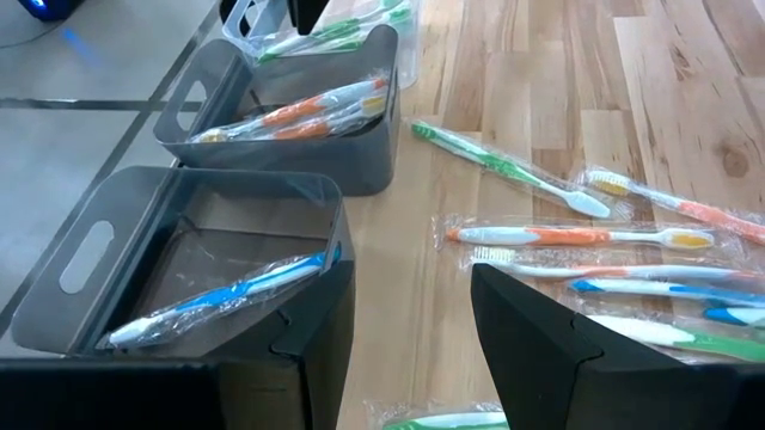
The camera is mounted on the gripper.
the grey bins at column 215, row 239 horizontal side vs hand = left
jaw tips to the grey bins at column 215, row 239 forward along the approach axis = 9 in
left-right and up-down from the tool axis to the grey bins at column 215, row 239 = 7 in left, 3 in down
